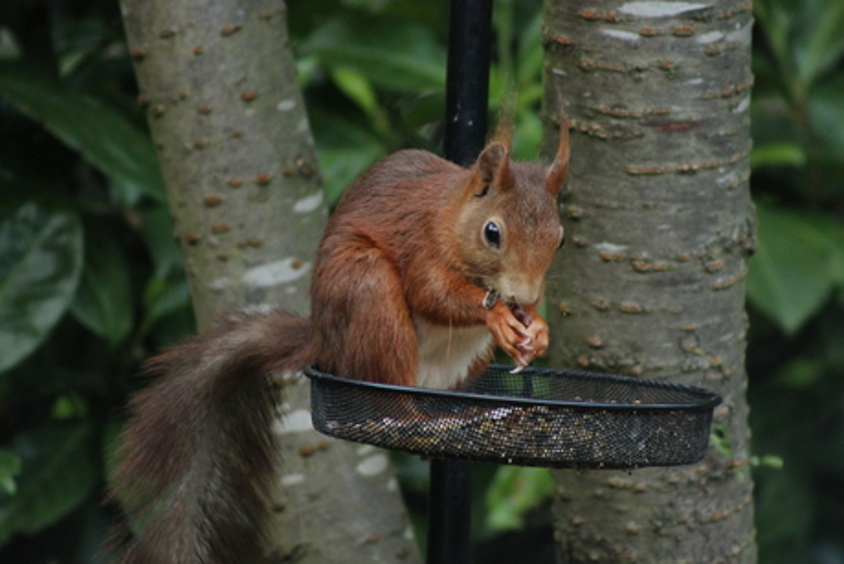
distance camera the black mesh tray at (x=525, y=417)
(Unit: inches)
About 31.8 inches.

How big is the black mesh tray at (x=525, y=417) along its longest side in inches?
About 7.1 inches.

